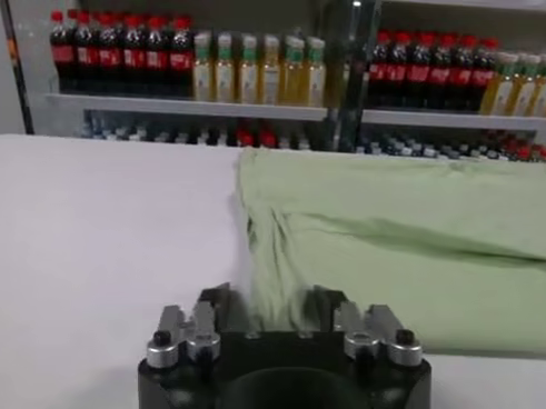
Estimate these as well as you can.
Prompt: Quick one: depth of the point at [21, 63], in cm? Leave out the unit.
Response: 106.5

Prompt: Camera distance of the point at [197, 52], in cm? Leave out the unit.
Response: 112.3

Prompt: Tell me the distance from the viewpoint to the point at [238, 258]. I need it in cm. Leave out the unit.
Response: 29.2

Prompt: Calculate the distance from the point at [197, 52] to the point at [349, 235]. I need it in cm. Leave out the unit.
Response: 98.1

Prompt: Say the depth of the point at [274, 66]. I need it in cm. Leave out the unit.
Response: 115.5

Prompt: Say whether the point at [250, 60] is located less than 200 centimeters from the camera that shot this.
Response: yep

